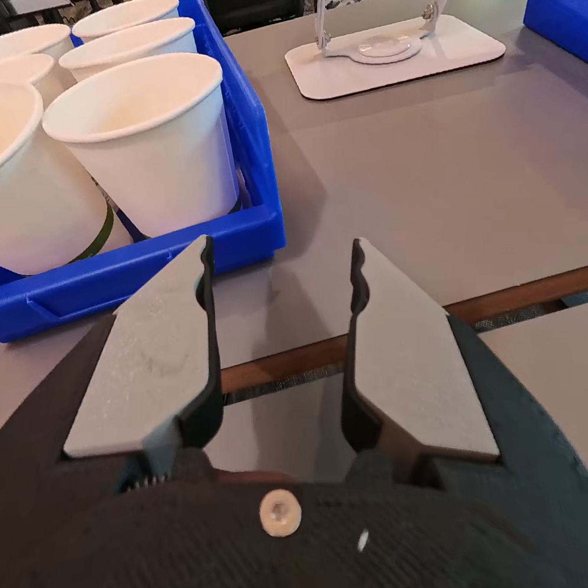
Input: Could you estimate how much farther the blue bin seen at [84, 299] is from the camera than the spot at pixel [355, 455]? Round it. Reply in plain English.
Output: In this image, the blue bin seen at [84, 299] is behind the spot at pixel [355, 455] by roughly 3 centimeters.
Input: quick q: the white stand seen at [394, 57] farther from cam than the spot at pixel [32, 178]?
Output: Yes.
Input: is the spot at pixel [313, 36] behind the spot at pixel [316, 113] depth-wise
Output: Yes.
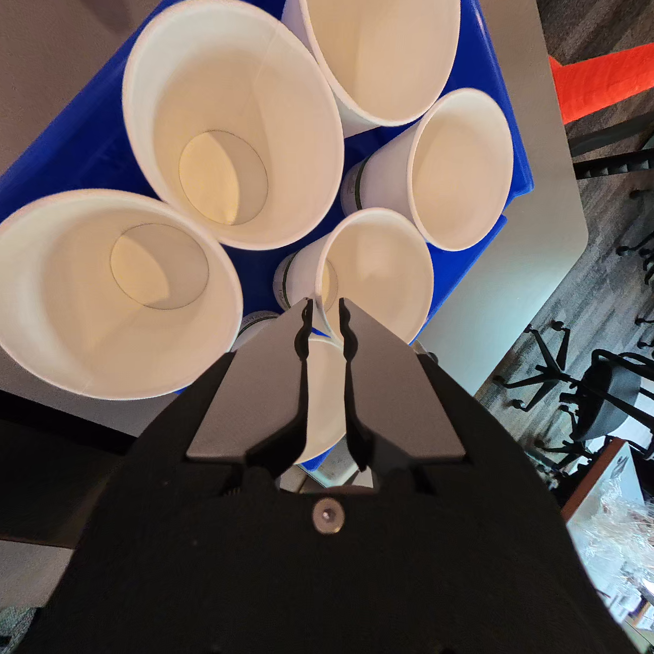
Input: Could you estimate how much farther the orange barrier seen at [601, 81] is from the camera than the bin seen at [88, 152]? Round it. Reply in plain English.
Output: In this image, the orange barrier seen at [601, 81] is behind the bin seen at [88, 152] by roughly 95 centimeters.
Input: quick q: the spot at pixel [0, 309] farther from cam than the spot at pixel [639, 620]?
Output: No.
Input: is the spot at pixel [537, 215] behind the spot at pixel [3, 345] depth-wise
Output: Yes.
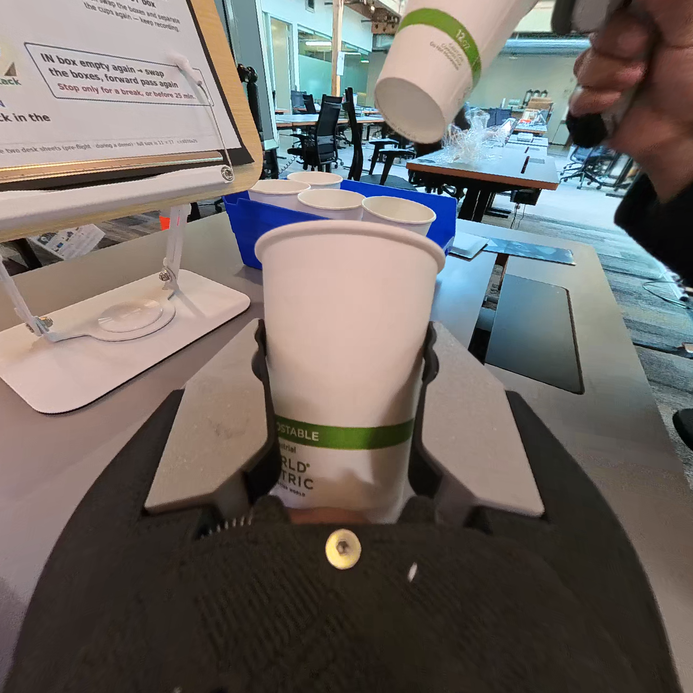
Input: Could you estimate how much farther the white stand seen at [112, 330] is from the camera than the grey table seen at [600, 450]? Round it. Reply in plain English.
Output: In this image, the white stand seen at [112, 330] is behind the grey table seen at [600, 450] by roughly 7 centimeters.
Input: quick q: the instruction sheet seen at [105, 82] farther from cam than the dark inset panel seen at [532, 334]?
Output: No.
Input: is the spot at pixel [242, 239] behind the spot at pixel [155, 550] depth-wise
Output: Yes.
